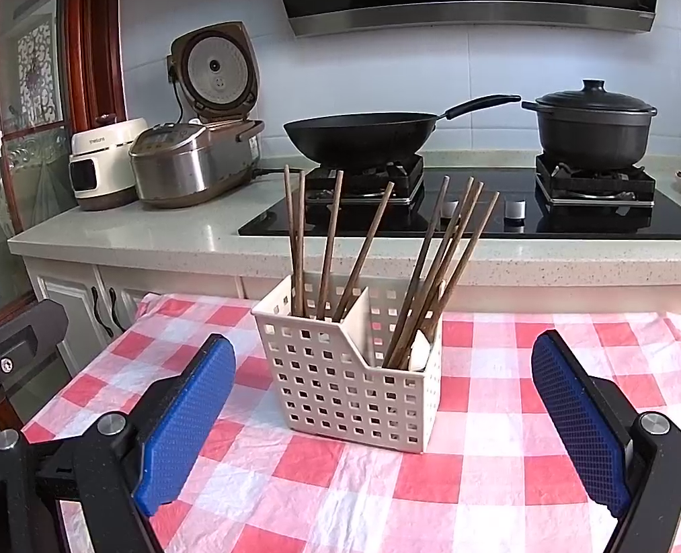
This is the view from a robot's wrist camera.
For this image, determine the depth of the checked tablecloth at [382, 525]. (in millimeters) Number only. 295
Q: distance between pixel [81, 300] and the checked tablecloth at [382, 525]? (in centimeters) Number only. 87.0
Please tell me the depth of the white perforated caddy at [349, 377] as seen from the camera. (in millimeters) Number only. 339
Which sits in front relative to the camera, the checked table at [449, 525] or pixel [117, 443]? pixel [117, 443]
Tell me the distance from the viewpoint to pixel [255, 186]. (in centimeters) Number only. 100.7
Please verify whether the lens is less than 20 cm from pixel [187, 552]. no
